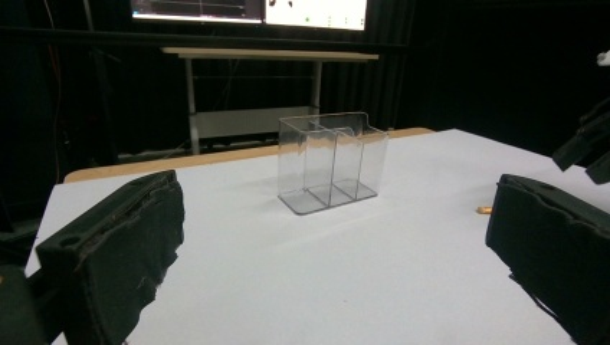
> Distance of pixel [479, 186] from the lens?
472 mm
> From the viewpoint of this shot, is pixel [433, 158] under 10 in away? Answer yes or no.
No
